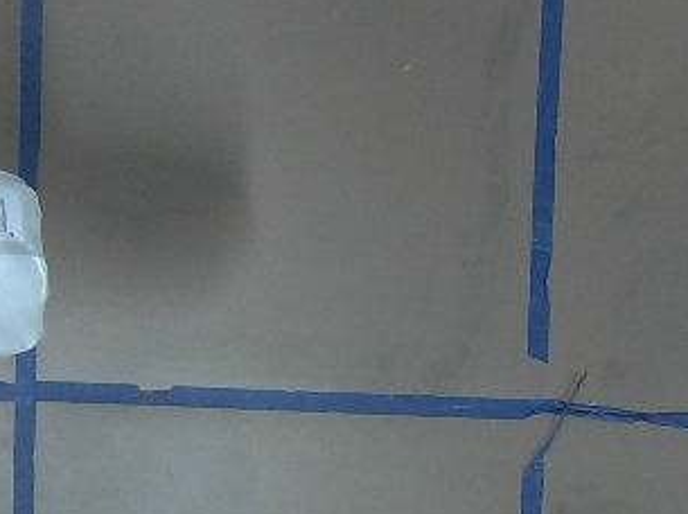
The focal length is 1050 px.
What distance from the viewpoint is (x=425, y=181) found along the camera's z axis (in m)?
0.495

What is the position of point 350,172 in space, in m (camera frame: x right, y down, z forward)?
(0.004, -0.039, 0.499)

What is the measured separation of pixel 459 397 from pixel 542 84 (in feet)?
0.498

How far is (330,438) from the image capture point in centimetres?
49.6

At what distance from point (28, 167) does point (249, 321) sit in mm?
126

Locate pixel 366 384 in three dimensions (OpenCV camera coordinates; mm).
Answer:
(11, 60, 495)

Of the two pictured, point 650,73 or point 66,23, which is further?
point 66,23

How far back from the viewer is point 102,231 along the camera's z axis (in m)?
0.513

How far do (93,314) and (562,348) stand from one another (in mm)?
222

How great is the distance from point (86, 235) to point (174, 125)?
0.067 meters

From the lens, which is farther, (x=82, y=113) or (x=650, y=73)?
(x=82, y=113)

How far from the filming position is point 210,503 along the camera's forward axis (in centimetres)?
50.2

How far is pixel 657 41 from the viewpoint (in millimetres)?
483

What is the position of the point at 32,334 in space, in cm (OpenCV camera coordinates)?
(-11.7, 3.0, 41.2)

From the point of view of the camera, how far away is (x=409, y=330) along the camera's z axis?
1.618ft

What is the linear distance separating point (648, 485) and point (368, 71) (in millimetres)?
235

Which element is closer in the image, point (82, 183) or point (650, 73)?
point (650, 73)

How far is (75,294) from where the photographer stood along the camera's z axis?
0.514 meters

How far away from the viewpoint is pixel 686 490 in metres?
0.474

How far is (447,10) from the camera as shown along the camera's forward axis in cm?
49.6

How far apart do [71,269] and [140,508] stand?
0.388 feet
